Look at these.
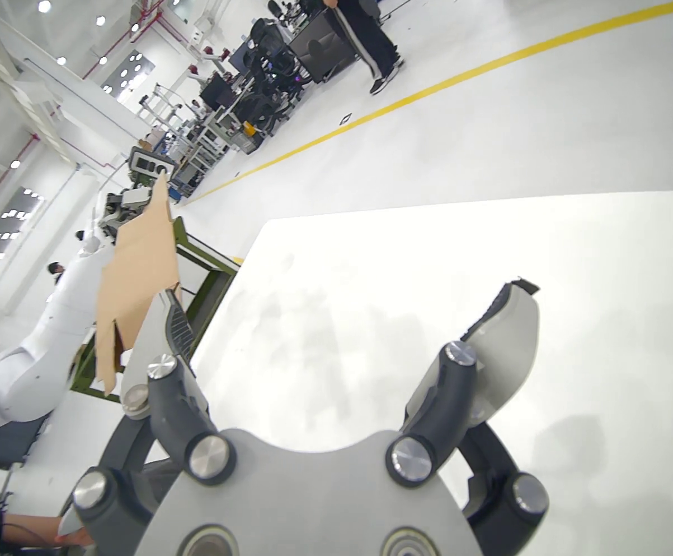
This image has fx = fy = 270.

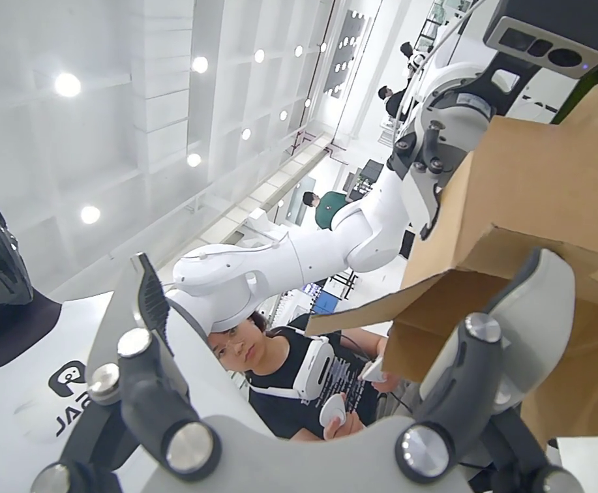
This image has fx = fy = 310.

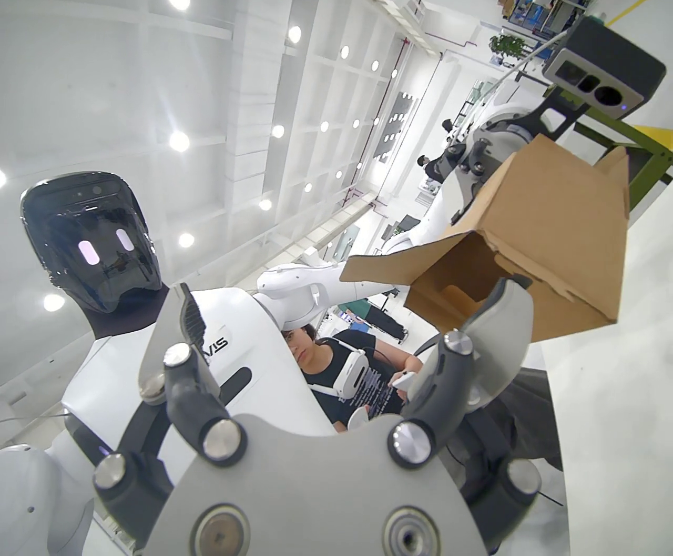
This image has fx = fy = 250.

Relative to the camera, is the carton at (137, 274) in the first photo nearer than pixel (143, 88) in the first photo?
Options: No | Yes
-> Yes
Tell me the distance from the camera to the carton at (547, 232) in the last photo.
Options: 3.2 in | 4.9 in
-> 4.9 in
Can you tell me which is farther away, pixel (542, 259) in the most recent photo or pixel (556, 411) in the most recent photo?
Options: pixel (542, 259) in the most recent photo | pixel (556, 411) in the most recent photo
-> pixel (556, 411) in the most recent photo
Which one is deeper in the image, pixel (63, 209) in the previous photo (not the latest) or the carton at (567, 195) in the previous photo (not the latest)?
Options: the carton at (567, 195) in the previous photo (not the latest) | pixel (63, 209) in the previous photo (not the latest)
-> pixel (63, 209) in the previous photo (not the latest)
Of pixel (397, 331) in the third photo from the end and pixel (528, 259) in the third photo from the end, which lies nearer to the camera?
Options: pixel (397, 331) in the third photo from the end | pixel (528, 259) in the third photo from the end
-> pixel (528, 259) in the third photo from the end
